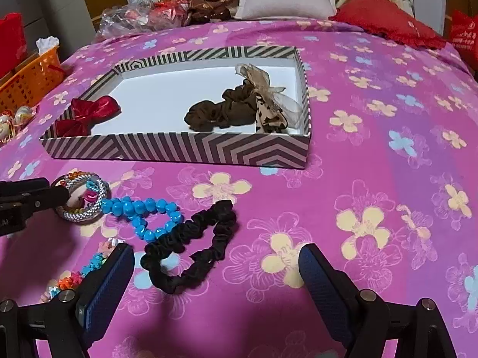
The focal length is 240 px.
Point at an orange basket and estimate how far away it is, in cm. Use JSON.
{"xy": [37, 78], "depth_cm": 48.9}
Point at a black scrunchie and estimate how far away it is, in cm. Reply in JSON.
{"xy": [220, 215], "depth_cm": 15.8}
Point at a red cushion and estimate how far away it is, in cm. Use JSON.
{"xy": [377, 15], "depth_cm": 45.7}
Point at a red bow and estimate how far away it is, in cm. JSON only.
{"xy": [88, 111], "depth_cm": 30.3}
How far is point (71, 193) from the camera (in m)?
0.216
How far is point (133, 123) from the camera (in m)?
0.288
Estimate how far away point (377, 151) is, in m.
0.189
